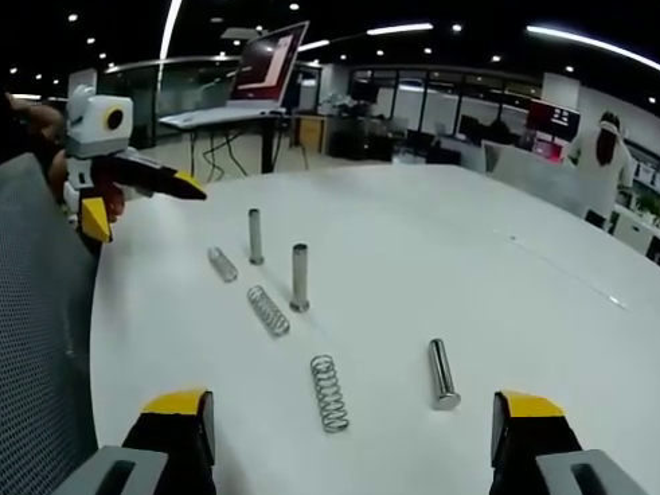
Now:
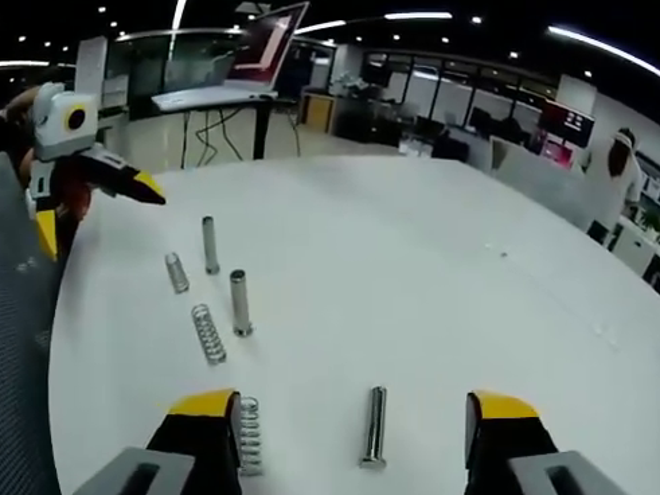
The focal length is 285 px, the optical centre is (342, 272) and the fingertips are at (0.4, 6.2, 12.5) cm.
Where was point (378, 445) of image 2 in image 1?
[450, 384]
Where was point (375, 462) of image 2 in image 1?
[451, 397]
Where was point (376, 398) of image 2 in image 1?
[436, 348]
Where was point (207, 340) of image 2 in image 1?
[268, 317]
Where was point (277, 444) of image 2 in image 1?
[356, 396]
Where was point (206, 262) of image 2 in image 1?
[250, 254]
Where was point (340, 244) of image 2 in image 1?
[369, 235]
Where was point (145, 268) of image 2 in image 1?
[187, 264]
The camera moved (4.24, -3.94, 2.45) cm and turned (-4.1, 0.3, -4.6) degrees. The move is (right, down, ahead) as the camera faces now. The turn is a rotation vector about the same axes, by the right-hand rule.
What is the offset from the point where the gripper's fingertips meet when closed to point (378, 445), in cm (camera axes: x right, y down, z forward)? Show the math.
In image 1: (450, 384)
Lens distortion: too large to triangulate
Depth ≈ 15.4 cm
Right of the camera ≈ 2.3 cm
Down from the camera ≈ 10.9 cm
Offset = (right, down, depth) − fingertips = (2.3, 10.9, 15.4) − (0.4, 6.2, 12.5) = (1.9, 4.7, 2.9) cm
Would closing now pinch that exact spot? no
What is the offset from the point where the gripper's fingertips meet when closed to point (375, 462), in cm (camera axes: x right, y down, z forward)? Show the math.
In image 1: (451, 397)
Lens distortion: too large to triangulate
Depth ≈ 14.4 cm
Right of the camera ≈ 2.0 cm
Down from the camera ≈ 11.5 cm
Offset = (right, down, depth) − fingertips = (2.0, 11.5, 14.4) − (0.4, 6.2, 12.5) = (1.6, 5.3, 1.9) cm
Would closing now pinch that exact spot? no
